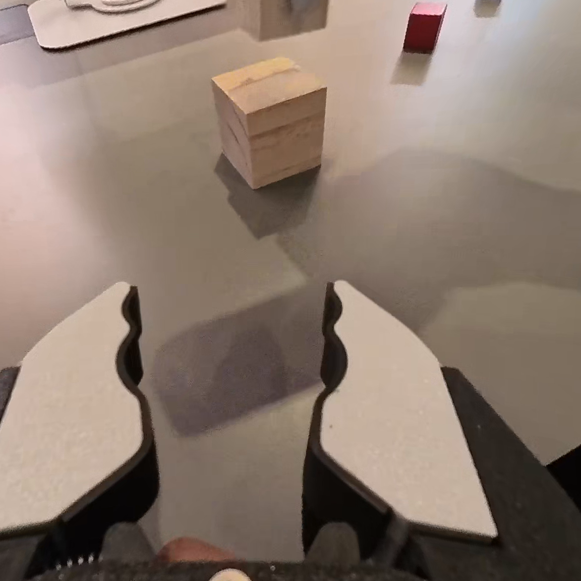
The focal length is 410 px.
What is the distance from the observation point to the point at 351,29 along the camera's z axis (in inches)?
16.13

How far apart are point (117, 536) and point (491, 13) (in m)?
0.504

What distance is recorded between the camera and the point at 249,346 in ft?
0.626

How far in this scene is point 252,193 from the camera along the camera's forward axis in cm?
26.1

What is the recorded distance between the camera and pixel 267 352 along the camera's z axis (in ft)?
0.619

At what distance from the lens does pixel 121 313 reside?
0.101 m

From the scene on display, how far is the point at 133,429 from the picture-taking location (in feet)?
0.230

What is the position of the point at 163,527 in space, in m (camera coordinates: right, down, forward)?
(-0.048, 0.089, 0.141)

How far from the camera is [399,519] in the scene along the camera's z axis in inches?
2.44

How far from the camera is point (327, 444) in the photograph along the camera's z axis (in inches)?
2.85

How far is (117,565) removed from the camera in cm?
4.7

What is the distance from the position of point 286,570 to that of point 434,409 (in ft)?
0.148

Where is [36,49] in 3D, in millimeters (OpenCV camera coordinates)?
(-270, -251, 411)

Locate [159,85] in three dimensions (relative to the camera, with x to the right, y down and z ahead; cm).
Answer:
(-11.7, -17.6, 35.3)
